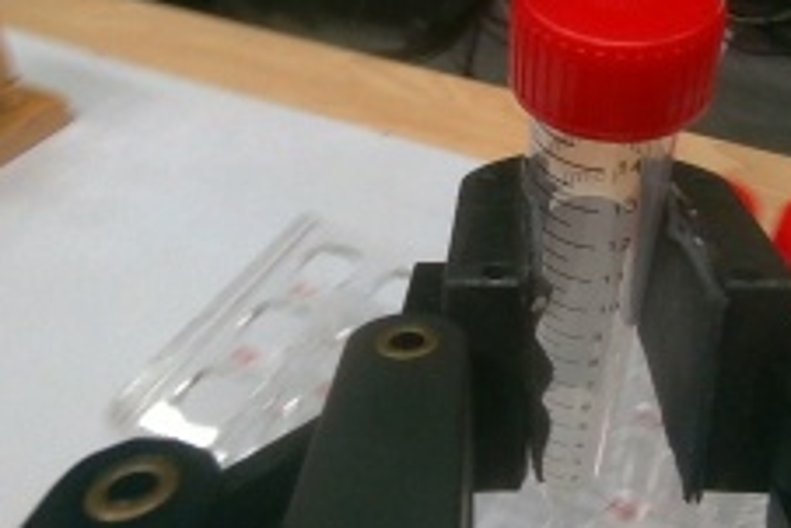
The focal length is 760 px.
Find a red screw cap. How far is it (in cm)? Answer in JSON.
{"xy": [621, 5], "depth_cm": 5.9}
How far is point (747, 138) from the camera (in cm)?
147.4
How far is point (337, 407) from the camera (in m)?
0.062
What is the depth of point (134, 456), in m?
0.060
